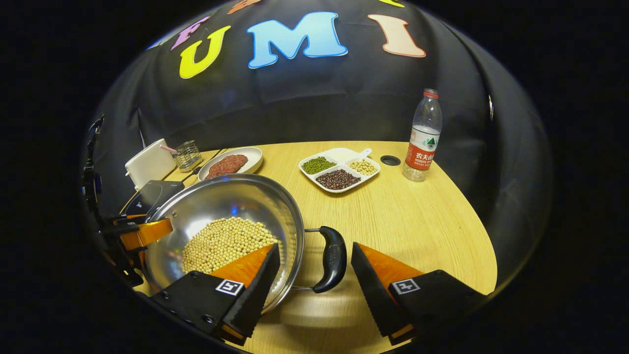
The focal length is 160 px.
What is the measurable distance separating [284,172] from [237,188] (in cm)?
15.7

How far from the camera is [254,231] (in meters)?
0.226

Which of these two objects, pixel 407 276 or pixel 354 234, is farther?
pixel 354 234

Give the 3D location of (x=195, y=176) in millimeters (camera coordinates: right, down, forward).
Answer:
(-385, -14, 399)

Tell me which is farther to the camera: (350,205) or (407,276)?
(350,205)

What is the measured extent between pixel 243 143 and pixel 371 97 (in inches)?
21.29

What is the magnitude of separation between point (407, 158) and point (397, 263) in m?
0.292

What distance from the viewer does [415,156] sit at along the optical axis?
0.286m

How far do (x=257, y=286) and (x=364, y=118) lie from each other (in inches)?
22.46

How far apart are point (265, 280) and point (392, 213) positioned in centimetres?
23.3

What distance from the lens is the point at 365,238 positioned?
0.214m

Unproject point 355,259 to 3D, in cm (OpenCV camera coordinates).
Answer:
(3.8, 8.6, 13.2)

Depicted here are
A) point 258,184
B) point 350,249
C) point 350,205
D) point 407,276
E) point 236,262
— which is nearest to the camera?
point 407,276

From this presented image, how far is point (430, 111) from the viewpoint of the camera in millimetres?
221

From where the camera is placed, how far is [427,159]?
0.906 feet

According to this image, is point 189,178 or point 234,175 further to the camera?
point 189,178

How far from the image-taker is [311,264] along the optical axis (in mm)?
187

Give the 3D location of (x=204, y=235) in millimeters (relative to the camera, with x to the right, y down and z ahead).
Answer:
(-200, 112, 216)

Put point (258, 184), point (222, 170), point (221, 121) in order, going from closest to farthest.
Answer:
point (258, 184)
point (222, 170)
point (221, 121)

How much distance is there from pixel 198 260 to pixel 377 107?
0.660 meters

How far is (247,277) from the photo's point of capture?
0.270ft

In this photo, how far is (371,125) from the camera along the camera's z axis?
19.98 inches

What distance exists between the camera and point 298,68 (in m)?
0.396
